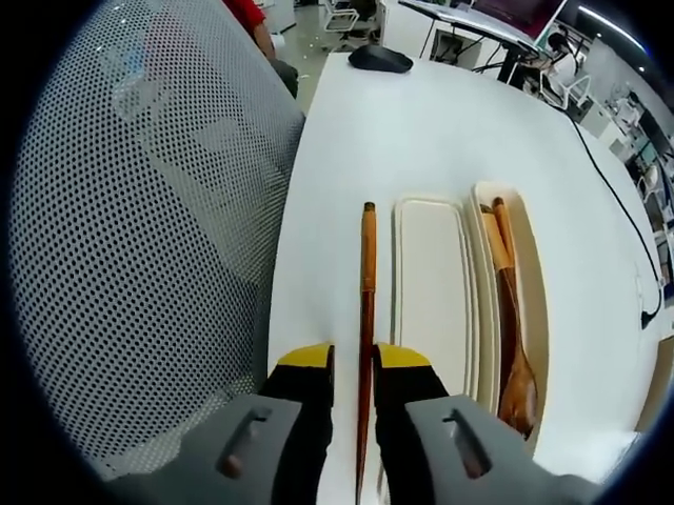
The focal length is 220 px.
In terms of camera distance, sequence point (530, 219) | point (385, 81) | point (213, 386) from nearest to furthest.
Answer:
point (213, 386)
point (530, 219)
point (385, 81)

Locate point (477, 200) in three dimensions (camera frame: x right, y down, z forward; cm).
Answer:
(9.5, -3.5, 14.1)

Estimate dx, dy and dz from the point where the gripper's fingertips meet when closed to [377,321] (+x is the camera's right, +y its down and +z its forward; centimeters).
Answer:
(0.7, -1.0, 0.3)

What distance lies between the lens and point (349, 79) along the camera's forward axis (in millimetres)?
247

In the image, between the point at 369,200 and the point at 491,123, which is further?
the point at 491,123

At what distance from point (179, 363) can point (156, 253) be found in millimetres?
62

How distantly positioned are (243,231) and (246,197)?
0.026m

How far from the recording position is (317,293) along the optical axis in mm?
139

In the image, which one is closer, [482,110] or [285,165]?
[285,165]

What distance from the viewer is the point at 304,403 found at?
65mm

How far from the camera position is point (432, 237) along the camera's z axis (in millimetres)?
151

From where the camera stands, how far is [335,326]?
130 millimetres

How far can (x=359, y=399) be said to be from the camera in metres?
0.112

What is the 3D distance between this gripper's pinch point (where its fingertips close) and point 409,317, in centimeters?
3.0

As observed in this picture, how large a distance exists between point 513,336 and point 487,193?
0.113 m

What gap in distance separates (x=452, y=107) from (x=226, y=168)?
10.47 inches

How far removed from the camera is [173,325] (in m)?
0.088

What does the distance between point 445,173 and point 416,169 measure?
28 mm

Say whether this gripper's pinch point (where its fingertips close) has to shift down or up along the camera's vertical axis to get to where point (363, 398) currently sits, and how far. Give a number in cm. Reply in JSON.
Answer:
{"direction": "down", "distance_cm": 3.5}

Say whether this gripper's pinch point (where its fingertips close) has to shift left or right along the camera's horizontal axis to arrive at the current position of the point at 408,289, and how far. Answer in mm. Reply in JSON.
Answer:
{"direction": "right", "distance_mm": 27}

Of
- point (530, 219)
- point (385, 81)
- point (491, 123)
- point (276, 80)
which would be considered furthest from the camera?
point (385, 81)

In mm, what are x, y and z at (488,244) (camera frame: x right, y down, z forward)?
(95, -2, 129)

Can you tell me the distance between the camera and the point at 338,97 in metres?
0.226

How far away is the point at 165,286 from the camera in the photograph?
0.287ft

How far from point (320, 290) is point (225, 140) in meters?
0.123

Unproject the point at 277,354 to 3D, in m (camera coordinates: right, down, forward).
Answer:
(-0.044, 0.066, 0.124)

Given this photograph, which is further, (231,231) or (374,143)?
(374,143)
